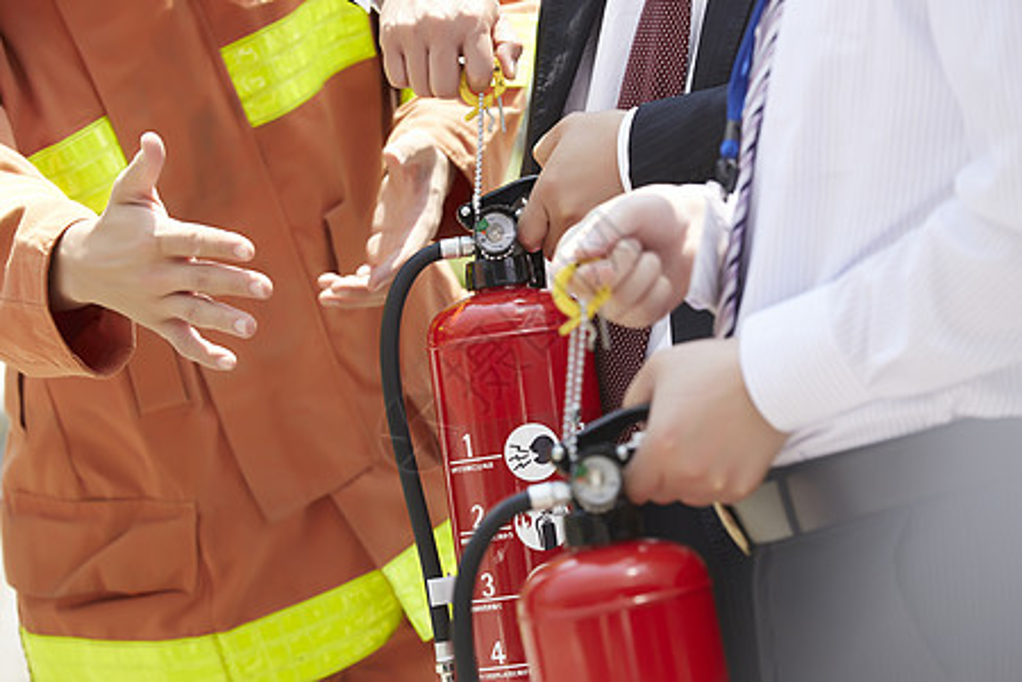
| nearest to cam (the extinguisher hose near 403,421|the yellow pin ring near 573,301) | The yellow pin ring |
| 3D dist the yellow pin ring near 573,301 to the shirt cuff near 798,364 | 0.2 m |
